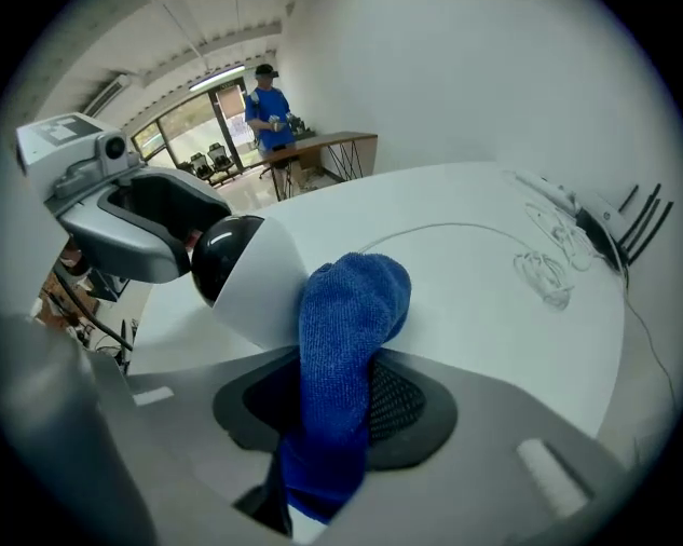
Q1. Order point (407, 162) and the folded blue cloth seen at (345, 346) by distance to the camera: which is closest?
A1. the folded blue cloth seen at (345, 346)

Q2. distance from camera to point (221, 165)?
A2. roughly 122.1 in

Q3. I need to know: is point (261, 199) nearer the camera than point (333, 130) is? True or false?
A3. false

